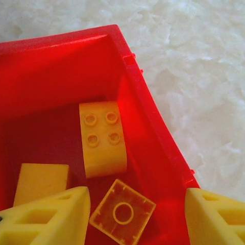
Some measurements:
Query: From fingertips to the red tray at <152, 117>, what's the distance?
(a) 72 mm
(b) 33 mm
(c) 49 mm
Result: (c)
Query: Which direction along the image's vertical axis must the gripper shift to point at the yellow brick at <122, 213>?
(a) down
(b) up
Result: (a)
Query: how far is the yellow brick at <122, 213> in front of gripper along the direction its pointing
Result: 23 mm
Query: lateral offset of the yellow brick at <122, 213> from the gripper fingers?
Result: 10 mm left
